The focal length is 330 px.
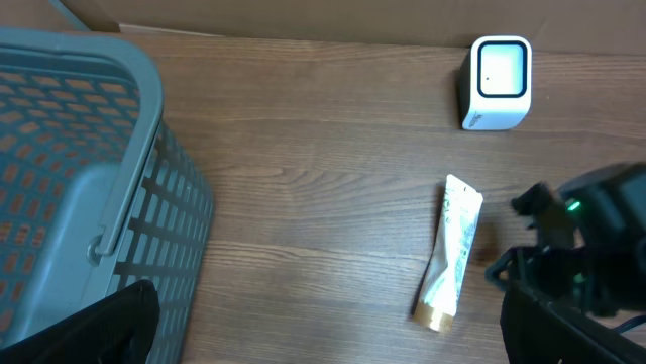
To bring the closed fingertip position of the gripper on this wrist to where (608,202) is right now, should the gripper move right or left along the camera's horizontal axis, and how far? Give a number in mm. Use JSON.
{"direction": "right", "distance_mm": 229}

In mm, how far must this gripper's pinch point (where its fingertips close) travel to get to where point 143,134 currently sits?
226

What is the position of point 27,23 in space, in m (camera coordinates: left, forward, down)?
(0.579, 0.633, -0.310)

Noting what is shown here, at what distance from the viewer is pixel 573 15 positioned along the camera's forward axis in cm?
50.9

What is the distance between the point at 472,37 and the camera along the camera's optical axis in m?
0.575

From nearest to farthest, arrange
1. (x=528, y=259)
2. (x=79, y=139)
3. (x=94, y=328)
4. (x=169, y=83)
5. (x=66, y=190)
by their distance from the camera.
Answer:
(x=94, y=328) < (x=528, y=259) < (x=79, y=139) < (x=66, y=190) < (x=169, y=83)

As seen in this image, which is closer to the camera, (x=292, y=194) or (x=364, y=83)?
(x=292, y=194)

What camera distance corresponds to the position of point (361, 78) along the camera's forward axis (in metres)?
0.582

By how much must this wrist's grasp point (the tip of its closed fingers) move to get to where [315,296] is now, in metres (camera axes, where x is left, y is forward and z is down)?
(0.013, 0.376, 0.129)

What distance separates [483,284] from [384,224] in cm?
16.4

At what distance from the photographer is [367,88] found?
575mm

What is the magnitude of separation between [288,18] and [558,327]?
0.621m

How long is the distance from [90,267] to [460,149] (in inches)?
23.83

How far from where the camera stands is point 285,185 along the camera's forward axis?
20.70 inches

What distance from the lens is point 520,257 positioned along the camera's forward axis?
1.142 ft

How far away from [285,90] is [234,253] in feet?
0.954

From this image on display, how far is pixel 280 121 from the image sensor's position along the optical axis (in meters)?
0.562

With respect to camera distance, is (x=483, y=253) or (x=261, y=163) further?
(x=261, y=163)

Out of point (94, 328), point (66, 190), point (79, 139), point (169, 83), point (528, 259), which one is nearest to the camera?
point (94, 328)

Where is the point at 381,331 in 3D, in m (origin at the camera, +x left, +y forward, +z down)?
(-0.078, 0.454, 0.205)

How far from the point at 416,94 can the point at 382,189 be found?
18.4cm

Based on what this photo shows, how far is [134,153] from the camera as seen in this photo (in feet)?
0.828

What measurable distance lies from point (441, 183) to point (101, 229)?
447mm

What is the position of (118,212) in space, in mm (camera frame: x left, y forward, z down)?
(150, 236, 21)

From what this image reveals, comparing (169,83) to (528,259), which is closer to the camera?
(528,259)

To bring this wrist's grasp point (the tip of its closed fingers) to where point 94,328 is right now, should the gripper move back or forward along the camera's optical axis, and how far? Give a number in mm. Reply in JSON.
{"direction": "back", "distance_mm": 26}

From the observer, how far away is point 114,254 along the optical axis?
9.21 inches
